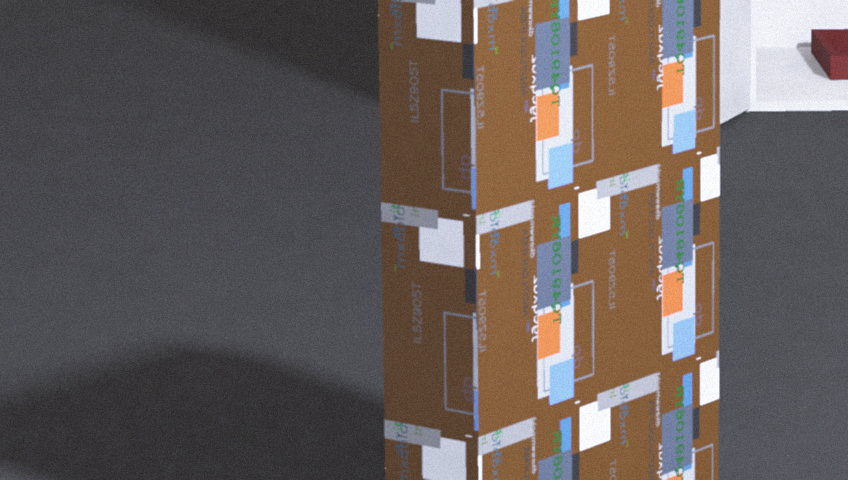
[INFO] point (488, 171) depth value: 1.67 m
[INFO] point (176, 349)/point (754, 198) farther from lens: point (754, 198)
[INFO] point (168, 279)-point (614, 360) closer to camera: point (614, 360)
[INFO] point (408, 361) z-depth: 1.70 m
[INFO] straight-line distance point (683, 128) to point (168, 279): 0.67 m
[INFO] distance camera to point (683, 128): 1.79 m
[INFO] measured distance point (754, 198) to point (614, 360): 0.86 m
